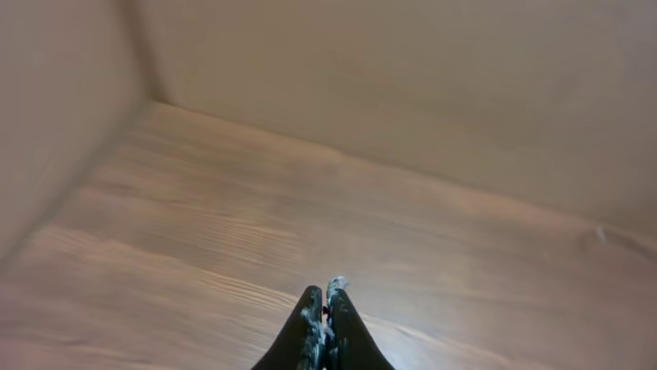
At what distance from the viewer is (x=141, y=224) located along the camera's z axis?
653 mm

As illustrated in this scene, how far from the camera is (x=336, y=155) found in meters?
0.822

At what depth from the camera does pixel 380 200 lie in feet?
2.489

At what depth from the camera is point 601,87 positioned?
56.6 cm

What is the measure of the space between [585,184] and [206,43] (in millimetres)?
875

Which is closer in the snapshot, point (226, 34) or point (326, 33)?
point (326, 33)

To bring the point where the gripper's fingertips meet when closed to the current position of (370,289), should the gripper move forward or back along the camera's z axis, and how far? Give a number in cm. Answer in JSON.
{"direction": "forward", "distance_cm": 53.7}

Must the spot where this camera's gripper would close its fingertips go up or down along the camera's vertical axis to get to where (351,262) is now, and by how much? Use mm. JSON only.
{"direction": "down", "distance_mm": 119}

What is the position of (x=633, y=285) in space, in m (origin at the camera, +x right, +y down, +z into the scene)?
(0.650, 0.213, 0.706)

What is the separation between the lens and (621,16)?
19.00 inches

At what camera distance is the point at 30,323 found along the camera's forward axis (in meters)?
0.532

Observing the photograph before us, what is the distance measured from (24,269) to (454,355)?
30.22 inches

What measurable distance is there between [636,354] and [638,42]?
554 millimetres

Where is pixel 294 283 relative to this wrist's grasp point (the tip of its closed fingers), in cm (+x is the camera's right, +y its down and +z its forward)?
(-6.5, 14.8, 52.7)

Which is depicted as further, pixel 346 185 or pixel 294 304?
pixel 346 185

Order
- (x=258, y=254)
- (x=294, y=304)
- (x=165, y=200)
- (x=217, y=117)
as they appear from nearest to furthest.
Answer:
(x=294, y=304), (x=258, y=254), (x=165, y=200), (x=217, y=117)

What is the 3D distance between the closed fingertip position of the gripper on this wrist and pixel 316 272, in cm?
56.0

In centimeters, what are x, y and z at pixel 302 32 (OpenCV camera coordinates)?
(-5.1, -28.8, 62.5)

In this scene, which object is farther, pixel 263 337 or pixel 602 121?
pixel 602 121

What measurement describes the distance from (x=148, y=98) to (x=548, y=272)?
3.375ft

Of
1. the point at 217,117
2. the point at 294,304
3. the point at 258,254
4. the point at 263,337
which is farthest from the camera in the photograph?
the point at 217,117

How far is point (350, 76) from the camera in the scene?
2.202ft

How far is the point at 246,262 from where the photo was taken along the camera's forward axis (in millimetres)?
634

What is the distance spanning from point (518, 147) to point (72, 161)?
0.929 meters

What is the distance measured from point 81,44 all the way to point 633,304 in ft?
3.969

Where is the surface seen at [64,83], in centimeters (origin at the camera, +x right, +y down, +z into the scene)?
(-49.3, -18.9, 61.3)

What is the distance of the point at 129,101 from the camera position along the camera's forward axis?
797 millimetres
